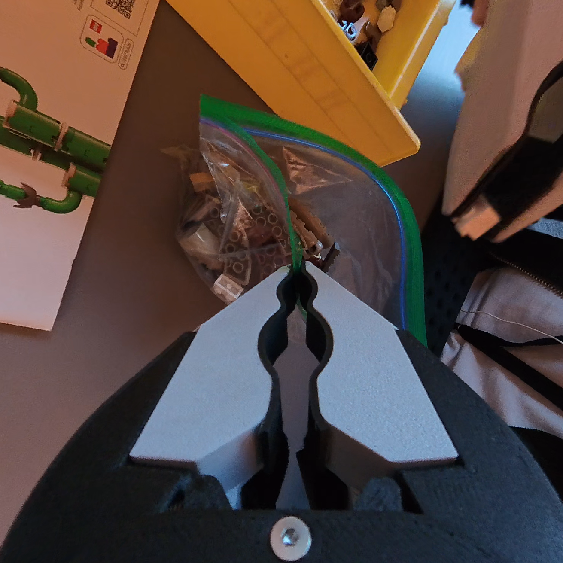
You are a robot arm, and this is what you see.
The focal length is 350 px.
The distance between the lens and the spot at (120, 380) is 8.6 inches.
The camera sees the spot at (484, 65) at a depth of 3.8 inches.
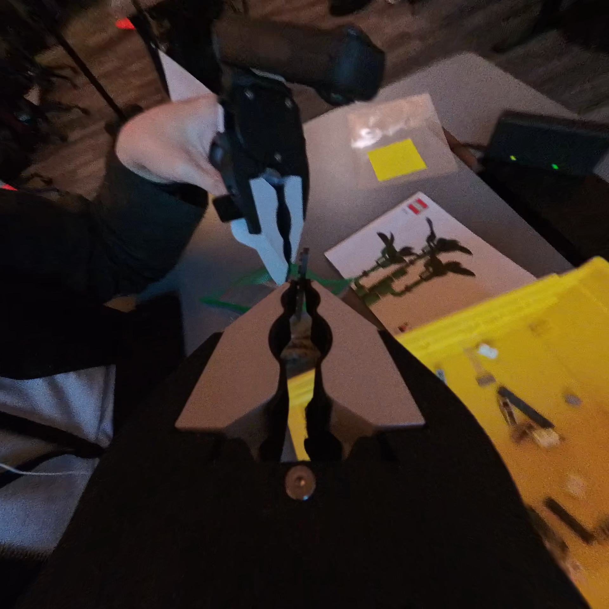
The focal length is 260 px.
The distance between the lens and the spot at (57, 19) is 152.8 inches.
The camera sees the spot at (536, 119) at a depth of 12.8 inches.
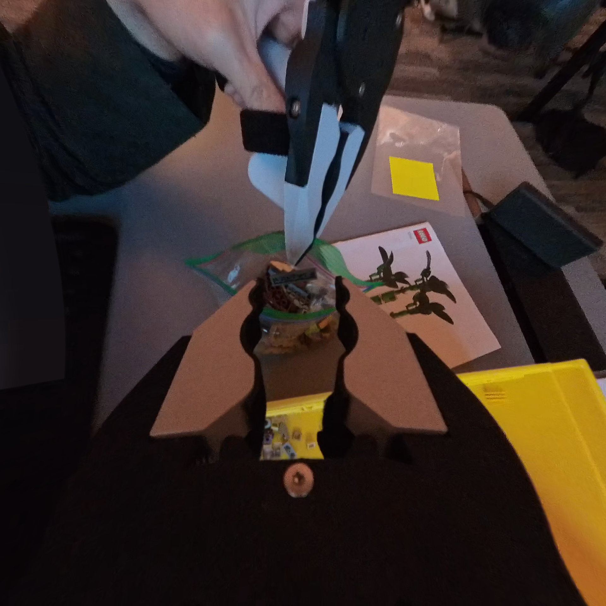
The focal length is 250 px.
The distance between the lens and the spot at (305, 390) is 10.6 inches.
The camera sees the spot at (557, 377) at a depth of 9.1 inches.
